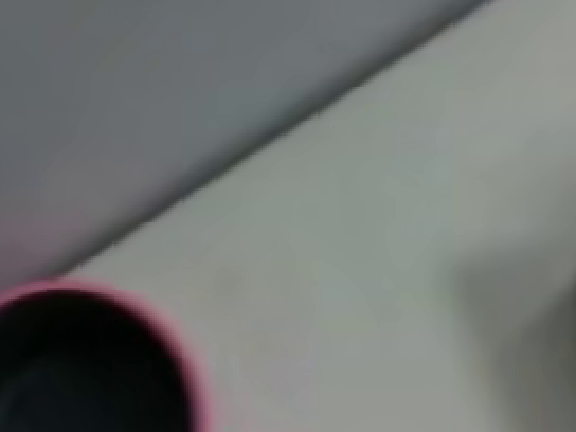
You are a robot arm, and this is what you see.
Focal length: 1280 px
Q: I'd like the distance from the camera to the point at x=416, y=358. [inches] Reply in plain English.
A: 18.1 in.
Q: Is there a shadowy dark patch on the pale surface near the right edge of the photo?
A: Yes, there is.
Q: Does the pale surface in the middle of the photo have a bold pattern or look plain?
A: It looks plain, with only soft shading and no bold pattern.
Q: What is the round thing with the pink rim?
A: It looks like an open round container, such as a cup or bowl, with a dark inside, but it's too blurry and cut off to be sure.
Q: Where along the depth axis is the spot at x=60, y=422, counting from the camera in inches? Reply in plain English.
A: Close to 17.6 in.
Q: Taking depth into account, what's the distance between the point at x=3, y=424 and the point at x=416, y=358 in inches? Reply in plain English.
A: Just about 5.8 in.
